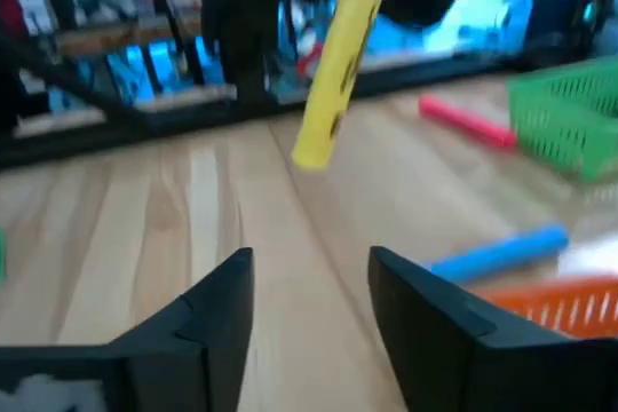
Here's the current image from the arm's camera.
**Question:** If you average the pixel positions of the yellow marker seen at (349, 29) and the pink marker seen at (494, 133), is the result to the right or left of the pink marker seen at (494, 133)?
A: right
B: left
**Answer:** B

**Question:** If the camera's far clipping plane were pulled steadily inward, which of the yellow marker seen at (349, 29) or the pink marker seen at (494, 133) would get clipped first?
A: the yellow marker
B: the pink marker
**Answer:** B

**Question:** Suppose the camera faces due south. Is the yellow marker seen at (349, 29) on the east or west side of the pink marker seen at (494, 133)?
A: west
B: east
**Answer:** B

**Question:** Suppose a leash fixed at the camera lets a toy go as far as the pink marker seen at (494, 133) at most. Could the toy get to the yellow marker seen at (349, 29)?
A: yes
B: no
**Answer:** A

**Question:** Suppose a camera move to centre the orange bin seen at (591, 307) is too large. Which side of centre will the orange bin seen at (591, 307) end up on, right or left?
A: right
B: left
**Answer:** B

